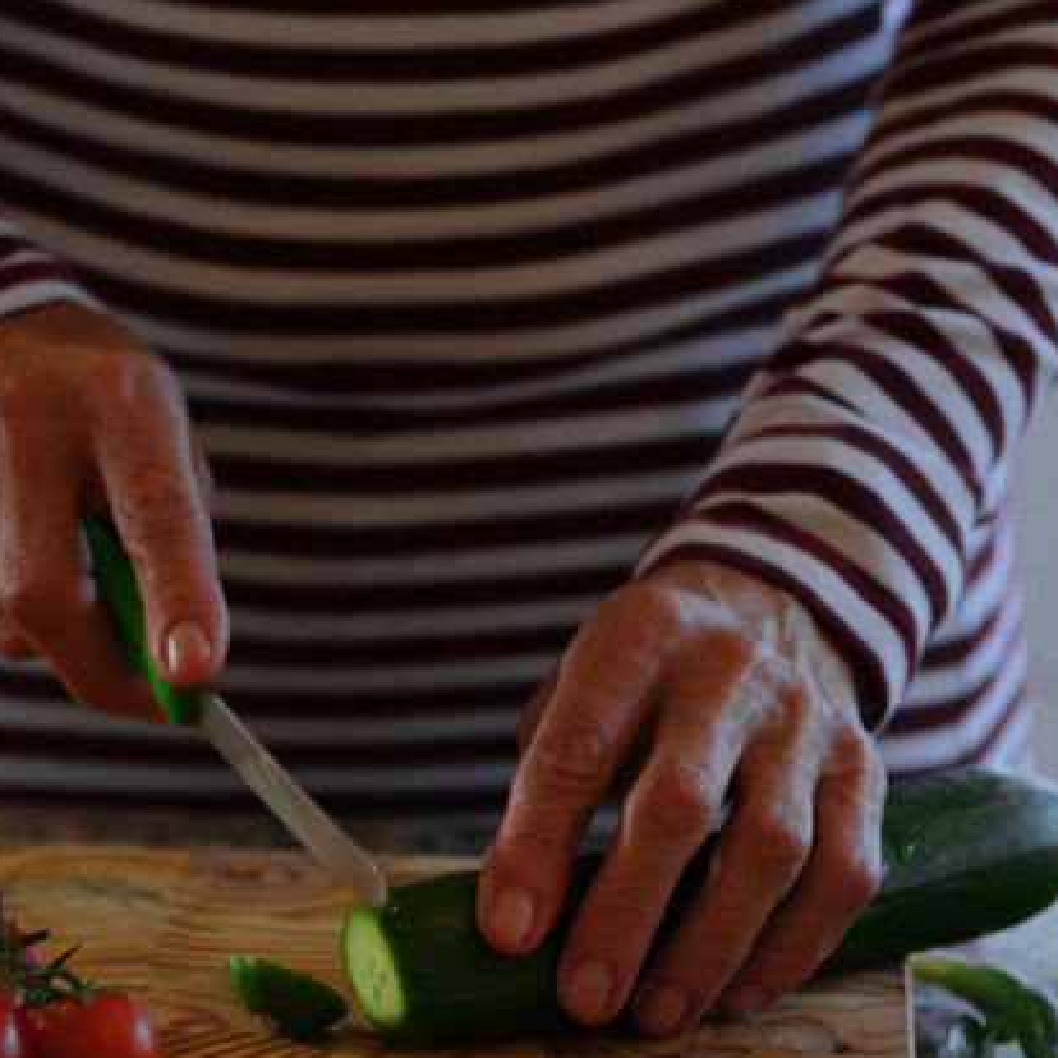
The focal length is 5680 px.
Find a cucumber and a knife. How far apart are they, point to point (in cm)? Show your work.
Cucumber: pixel (916, 905), depth ≈ 159.3 cm
Knife: pixel (223, 724), depth ≈ 157.2 cm
Gap in the image plane ≈ 20.0 cm
Depth gap = 159.3 - 157.2 = 2.1 cm
Total distance = sqrt(gap in the image plane^2 + depth gap^2) = sqrt(20.0^2 + 2.1^2) = 20.1 cm
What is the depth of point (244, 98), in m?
1.803
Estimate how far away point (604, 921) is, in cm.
153.1
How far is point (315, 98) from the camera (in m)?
1.801
